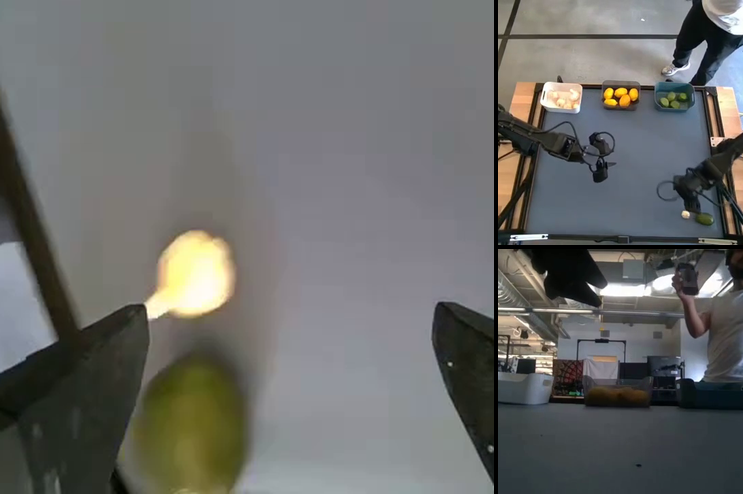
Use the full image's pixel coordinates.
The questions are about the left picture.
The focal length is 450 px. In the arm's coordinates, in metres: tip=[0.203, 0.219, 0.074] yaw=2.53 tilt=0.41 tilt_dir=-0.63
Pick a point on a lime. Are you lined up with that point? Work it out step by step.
Lime: at (197, 419)
Spot straight below the gripper: (365, 230)
Offset right in the picture ≈ -0.065 m
Offset up in the picture ≈ -0.095 m
Picture right, in the arm's axes = (cos(yaw), sin(yaw)) = (cos(2.53), sin(2.53)) = (-0.819, 0.574)
Picture up, in the arm's axes = (-sin(yaw), cos(yaw)) = (-0.574, -0.819)
Move = offset right × picture right + offset up × picture up = -0.065 × (-0.819, 0.574) + (-0.095) × (-0.574, -0.819) = (0.108, 0.040) m
Goal = tip + move = (0.203, 0.219) + (0.108, 0.040) = (0.311, 0.259) m
Distance to move = √(0.108² + 0.040²) = 0.115 m
Lined up (within 0.02 m)? 0.115 ≥ 0.02, so no
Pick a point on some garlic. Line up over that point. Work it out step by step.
Garlic: at (192, 274)
Spot straight below the gripper: (365, 230)
Offset right in the picture ≈ -0.074 m
Offset up in the picture ≈ -0.026 m
Picture right, in the arm's axes = (cos(yaw), sin(yaw)) = (cos(2.53), sin(2.53)) = (-0.819, 0.574)
Picture up, in the arm's axes = (-sin(yaw), cos(yaw)) = (-0.574, -0.819)
Move = offset right × picture right + offset up × picture up = -0.074 × (-0.819, 0.574) + (-0.026) × (-0.574, -0.819) = (0.076, -0.021) m
Goal = tip + move = (0.203, 0.219) + (0.076, -0.021) = (0.279, 0.198) m
Distance to move = √(0.076² + (-0.021)²) = 0.079 m
Lined up before the move (within 0.02 m)? 0.079 ≥ 0.02, so no
